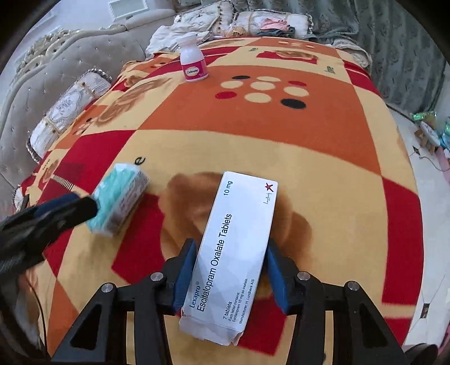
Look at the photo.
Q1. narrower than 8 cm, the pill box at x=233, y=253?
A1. yes

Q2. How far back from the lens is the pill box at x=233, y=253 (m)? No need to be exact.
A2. 0.10 m

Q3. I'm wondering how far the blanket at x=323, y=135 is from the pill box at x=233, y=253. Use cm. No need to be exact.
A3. 16 cm

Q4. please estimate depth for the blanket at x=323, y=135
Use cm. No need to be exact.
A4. 16 cm

